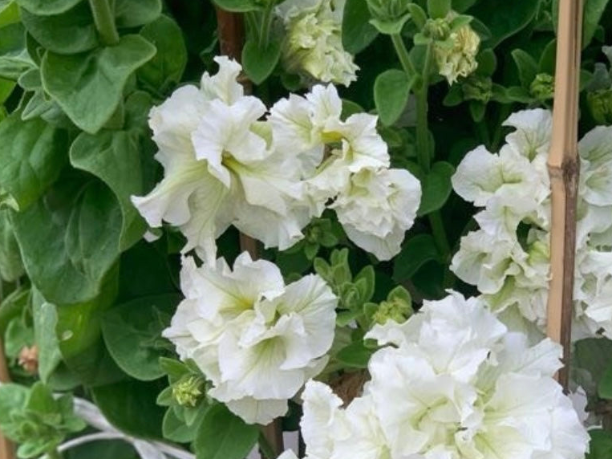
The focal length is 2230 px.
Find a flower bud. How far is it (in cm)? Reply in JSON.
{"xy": [457, 54], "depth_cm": 105.9}
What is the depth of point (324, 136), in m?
1.06
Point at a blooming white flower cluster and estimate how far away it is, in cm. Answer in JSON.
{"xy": [274, 168], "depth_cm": 105.9}
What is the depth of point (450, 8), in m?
1.06
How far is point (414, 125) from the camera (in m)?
1.12
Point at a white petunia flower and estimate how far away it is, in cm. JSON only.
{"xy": [444, 435], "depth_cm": 101.8}
